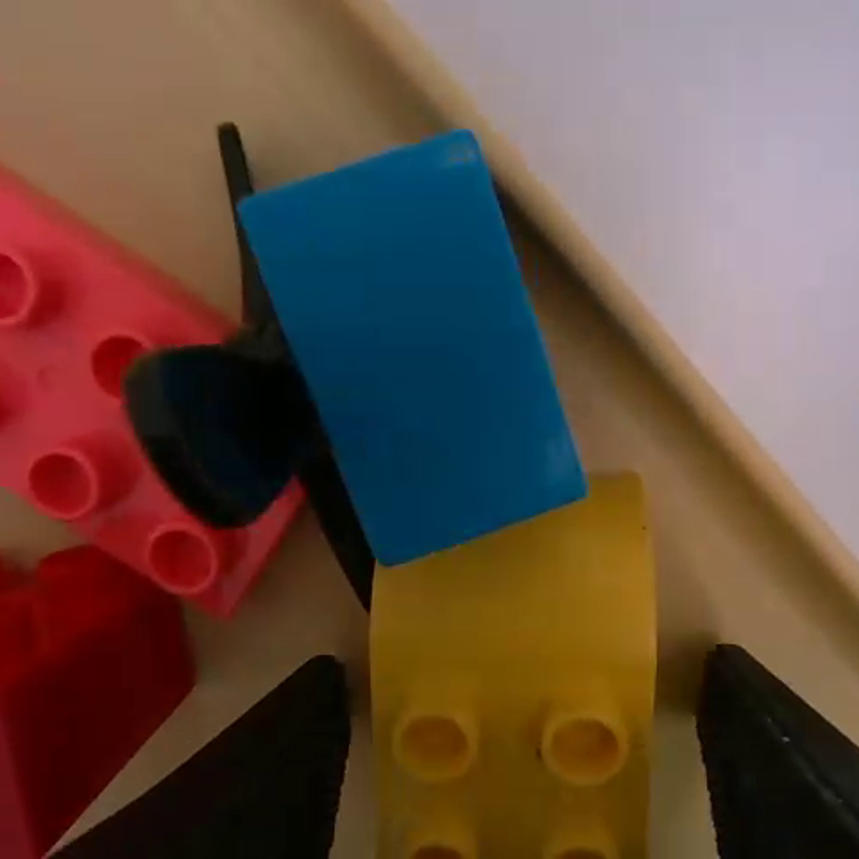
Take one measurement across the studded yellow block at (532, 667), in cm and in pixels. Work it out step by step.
True size ≈ 3.1 cm
Edge pixels: (373, 667), (654, 667)
Size in the image = 654 − 373 = 281 px
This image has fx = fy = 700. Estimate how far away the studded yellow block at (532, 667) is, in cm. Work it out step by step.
Depth = focal length × true size ÷ size in the image = 700 × 3.1 ÷ 281 = 7.7 cm
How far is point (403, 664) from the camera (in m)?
0.078
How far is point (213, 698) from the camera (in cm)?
10.3
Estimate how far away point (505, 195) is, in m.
0.087
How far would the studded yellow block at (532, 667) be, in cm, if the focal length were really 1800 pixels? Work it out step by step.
Depth = focal length × true size ÷ size in the image = 1800 × 3.1 ÷ 281 = 19.9 cm
